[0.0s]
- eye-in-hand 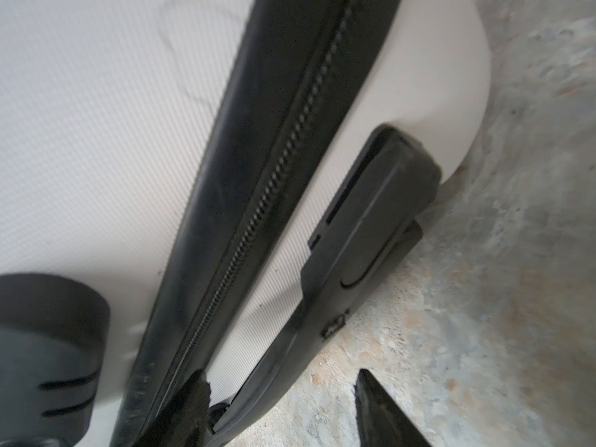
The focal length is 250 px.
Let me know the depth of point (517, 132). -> 0.115 m
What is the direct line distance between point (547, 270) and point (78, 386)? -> 0.161 m
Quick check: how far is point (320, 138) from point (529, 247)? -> 0.098 m
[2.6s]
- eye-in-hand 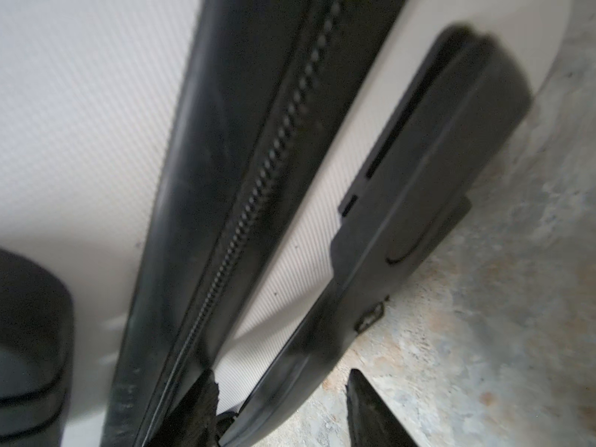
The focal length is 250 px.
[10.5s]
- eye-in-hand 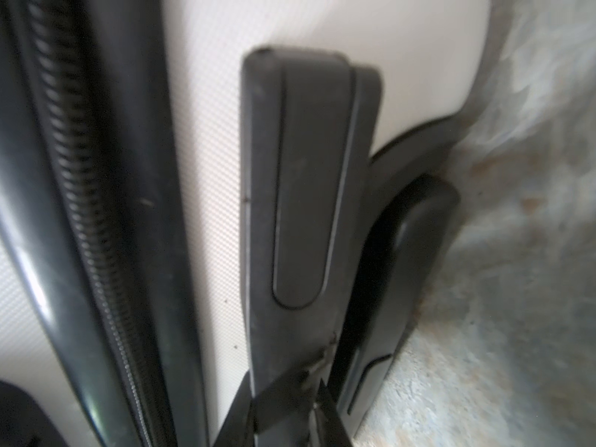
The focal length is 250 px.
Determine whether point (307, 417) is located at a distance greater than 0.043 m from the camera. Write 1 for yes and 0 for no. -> 1
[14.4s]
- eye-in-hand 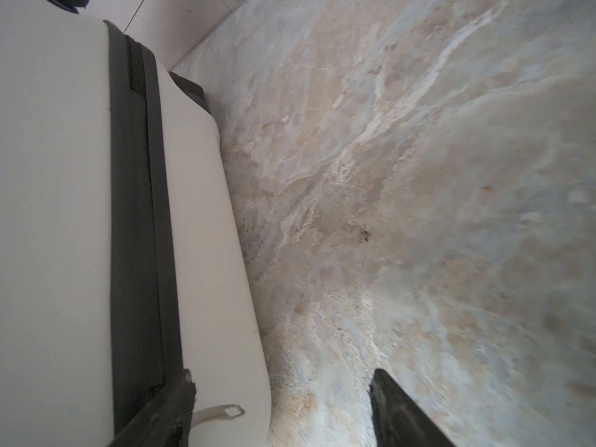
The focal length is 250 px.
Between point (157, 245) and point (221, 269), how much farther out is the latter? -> 0.050 m
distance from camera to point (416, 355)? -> 0.141 m
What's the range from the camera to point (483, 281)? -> 0.132 m
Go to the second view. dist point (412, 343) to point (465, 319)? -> 0.027 m
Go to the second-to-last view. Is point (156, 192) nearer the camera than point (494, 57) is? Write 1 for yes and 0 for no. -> 1
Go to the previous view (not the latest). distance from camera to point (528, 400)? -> 0.072 m
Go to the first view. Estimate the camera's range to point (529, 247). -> 0.106 m
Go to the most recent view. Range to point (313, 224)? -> 0.201 m
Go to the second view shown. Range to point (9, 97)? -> 0.035 m
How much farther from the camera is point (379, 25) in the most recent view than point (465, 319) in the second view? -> 0.089 m
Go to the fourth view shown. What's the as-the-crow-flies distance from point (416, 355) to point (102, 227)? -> 0.176 m
